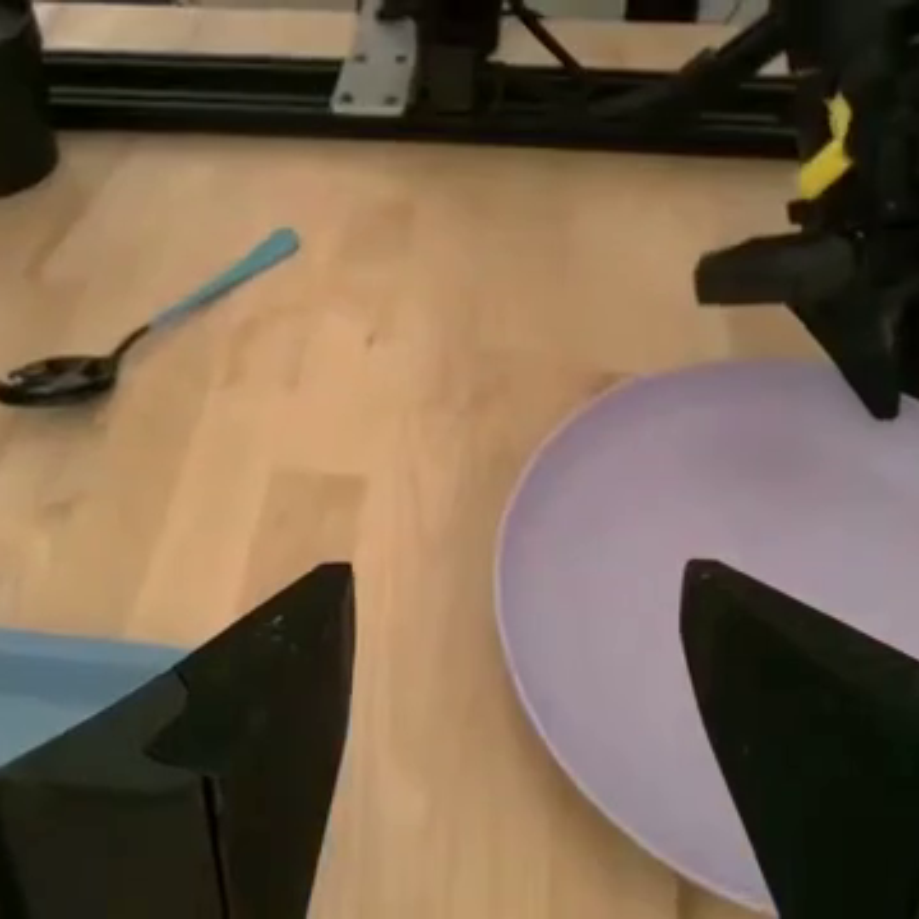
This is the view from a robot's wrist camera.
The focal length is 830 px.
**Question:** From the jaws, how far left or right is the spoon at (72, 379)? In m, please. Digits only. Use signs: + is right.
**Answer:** -0.206

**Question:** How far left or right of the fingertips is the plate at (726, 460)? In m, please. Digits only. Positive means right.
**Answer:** +0.132

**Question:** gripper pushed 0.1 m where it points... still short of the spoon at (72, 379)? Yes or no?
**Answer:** yes

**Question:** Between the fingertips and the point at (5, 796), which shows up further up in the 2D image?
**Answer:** the fingertips

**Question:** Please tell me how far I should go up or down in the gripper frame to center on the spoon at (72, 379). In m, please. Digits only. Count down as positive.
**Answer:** +0.049

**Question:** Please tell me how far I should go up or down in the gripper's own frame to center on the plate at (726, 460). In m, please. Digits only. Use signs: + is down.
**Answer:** +0.082

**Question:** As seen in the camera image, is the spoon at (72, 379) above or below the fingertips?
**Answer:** above

